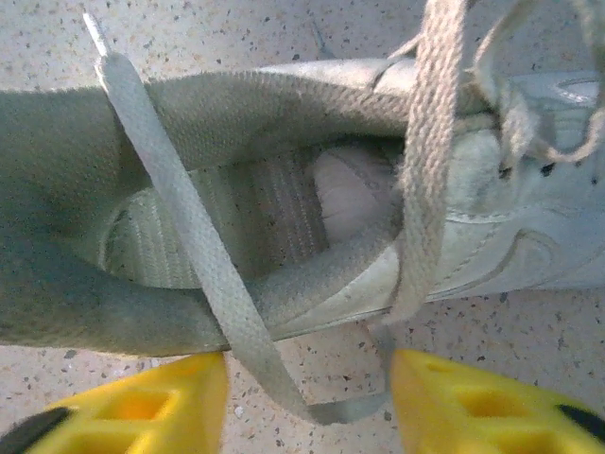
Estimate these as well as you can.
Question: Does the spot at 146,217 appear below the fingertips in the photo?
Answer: No

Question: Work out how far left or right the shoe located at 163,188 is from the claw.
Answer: Left by 31 mm

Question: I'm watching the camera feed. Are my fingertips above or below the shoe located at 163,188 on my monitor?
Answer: Below

